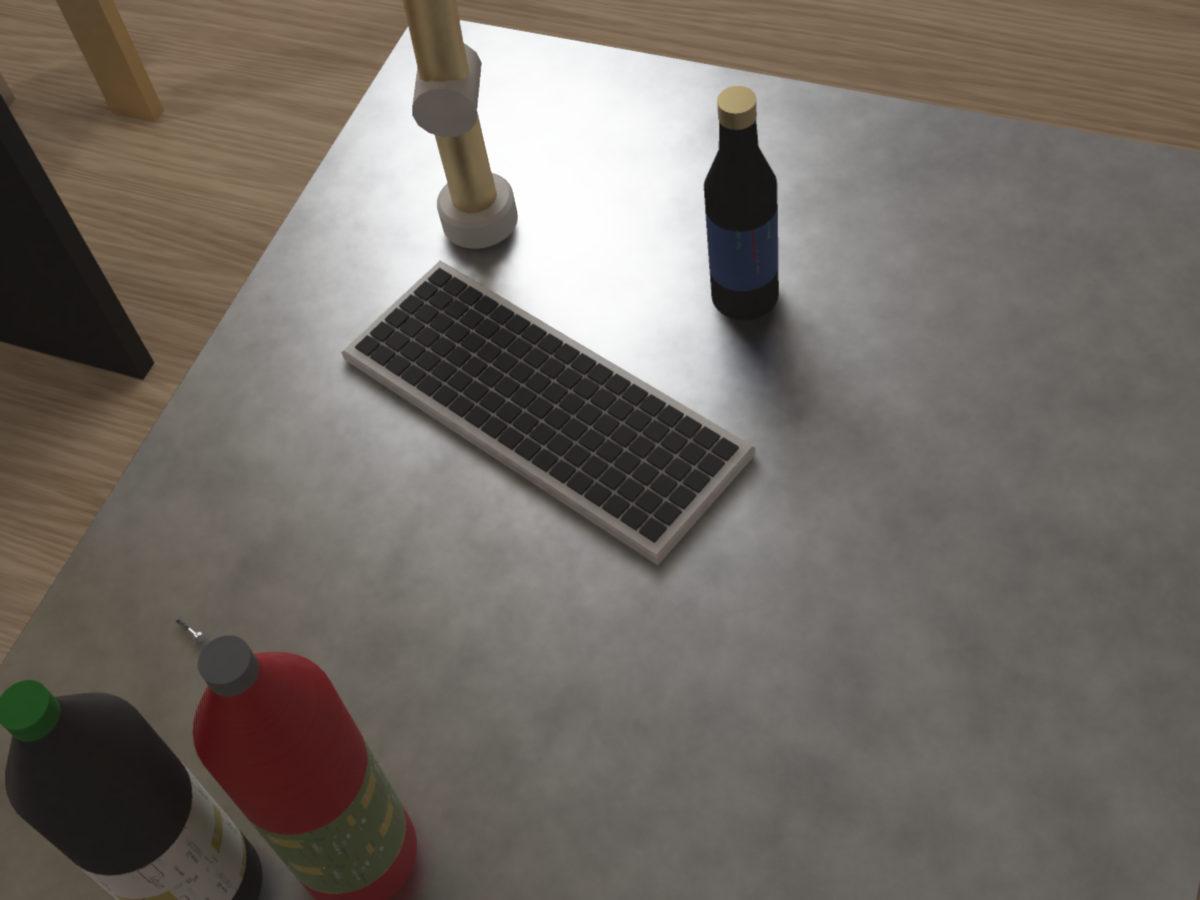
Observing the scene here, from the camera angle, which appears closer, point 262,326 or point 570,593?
point 570,593

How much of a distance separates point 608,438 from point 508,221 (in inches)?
10.34

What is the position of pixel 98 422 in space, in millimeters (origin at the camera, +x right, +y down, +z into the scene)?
(-785, -43, 2379)

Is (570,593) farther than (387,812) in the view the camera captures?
Yes

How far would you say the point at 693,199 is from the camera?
4.663 feet

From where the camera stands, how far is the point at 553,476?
124.5 cm

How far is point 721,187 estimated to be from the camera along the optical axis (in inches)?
47.81

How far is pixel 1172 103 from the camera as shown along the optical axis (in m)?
2.516

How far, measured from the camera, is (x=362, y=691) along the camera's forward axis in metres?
1.171

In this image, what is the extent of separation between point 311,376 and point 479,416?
0.564ft

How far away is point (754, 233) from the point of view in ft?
4.080

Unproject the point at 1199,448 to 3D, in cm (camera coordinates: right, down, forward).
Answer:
(47.8, -0.1, 121.3)

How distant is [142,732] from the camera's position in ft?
2.974

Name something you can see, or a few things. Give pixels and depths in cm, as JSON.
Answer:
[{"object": "bottle", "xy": [741, 213], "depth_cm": 122.2}]

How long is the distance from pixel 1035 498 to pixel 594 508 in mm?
350

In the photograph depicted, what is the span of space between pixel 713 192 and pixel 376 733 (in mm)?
501

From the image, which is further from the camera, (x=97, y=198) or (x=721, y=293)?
(x=97, y=198)

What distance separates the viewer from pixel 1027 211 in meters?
1.370
